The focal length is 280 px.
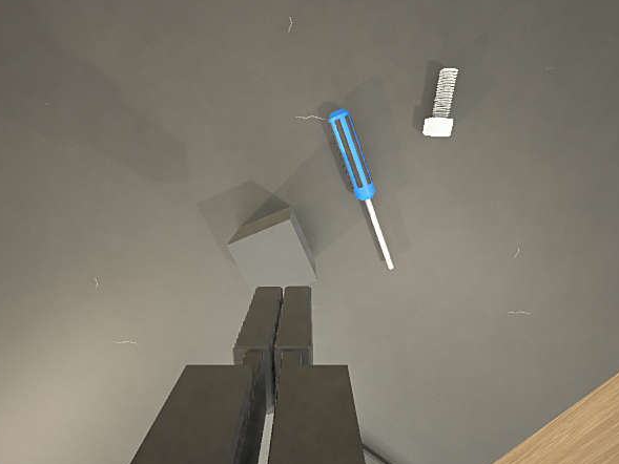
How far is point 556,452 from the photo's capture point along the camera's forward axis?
62.17 inches

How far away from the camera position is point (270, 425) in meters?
0.261

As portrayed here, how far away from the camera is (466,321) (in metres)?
0.236

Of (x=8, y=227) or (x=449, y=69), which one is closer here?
(x=449, y=69)

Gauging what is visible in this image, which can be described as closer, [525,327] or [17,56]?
[17,56]

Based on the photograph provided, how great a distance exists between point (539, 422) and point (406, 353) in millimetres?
156

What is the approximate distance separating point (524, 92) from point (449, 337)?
0.617ft

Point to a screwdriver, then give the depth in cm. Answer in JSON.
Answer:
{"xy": [355, 167], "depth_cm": 18.1}

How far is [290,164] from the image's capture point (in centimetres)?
19.2

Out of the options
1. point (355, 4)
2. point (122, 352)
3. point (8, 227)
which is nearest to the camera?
point (355, 4)

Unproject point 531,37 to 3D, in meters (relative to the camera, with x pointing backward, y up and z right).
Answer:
(-0.175, 0.121, 0.137)

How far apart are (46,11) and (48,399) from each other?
0.292m

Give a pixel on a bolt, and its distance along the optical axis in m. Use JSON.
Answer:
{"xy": [441, 105], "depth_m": 0.175}

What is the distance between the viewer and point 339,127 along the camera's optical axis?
0.568ft

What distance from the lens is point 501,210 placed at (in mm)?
208

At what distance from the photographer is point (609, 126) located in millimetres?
193

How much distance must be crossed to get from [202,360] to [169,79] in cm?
21.2

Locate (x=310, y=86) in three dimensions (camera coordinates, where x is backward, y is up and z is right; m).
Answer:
(-0.178, 0.093, 0.001)

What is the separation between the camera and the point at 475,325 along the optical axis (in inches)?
9.33

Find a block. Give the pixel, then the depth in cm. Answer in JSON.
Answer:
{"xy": [273, 252], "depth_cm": 17.2}
